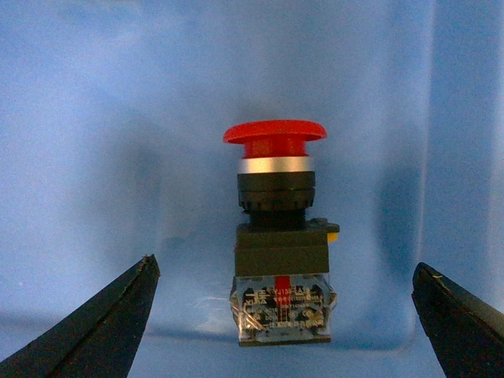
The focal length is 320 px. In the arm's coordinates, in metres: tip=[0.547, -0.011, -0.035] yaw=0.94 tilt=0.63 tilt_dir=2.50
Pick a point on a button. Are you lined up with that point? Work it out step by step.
Button: pixel (278, 237)
Spot straight below the gripper: (278, 258)
Error right in the picture ≈ 0.001 m
Error up in the picture ≈ 0.007 m
Picture right, in the arm's axes = (cos(yaw), sin(yaw)) = (cos(0.94), sin(0.94)) = (0.590, 0.808)
Picture up, in the arm's axes = (-sin(yaw), cos(yaw)) = (-0.808, 0.590)
Move = error right × picture right + error up × picture up = 0.001 × (0.590, 0.808) + 0.007 × (-0.808, 0.590) = (-0.005, 0.005) m
Goal = tip + move = (0.547, -0.011) + (-0.005, 0.005) = (0.542, -0.006) m
Length of the move = √((-0.005)² + 0.005²) = 0.007 m
Lined up (within 0.02 m)? 0.007 < 0.02, so yes
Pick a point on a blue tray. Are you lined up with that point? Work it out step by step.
Blue tray: pixel (117, 118)
Spot straight below the gripper: (278, 258)
Error right in the picture ≈ -0.069 m
Error up in the picture ≈ 0.057 m
Picture right, in the arm's axes = (cos(yaw), sin(yaw)) = (cos(0.94), sin(0.94)) = (0.590, 0.808)
Picture up, in the arm's axes = (-sin(yaw), cos(yaw)) = (-0.808, 0.590)
Move = error right × picture right + error up × picture up = -0.069 × (0.590, 0.808) + 0.057 × (-0.808, 0.590) = (-0.087, -0.022) m
Goal = tip + move = (0.547, -0.011) + (-0.087, -0.022) = (0.460, -0.033) m
Length of the move = √((-0.087)² + (-0.022)²) = 0.090 m
Lined up (within 0.02 m)? 0.090 ≥ 0.02, so no
